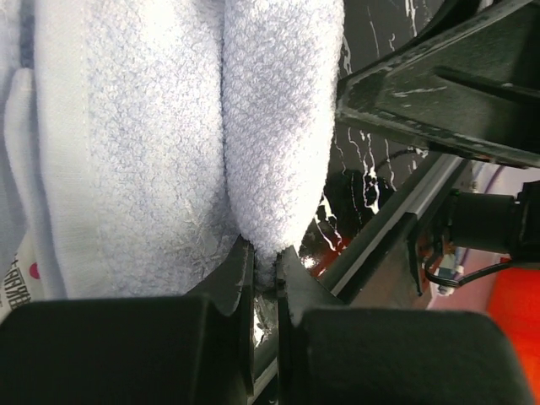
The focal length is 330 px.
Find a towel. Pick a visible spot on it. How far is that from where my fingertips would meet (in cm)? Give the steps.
Where the fingertips would meet: pixel (267, 248), depth ≈ 14.9 cm
Towel: pixel (177, 138), depth ≈ 13.1 cm
Forward = object depth − fingertip depth = 13.1 − 14.9 = -1.8 cm
Right of the fingertips ≈ -3.6 cm
Down from the fingertips ≈ -4.6 cm
Total distance = √(forward² + right² + down²) = √((-1.8)² + (-3.6)² + (-4.6)²) = 6.1 cm
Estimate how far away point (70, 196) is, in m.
0.107
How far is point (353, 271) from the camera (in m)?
0.265
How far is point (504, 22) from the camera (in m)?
0.120
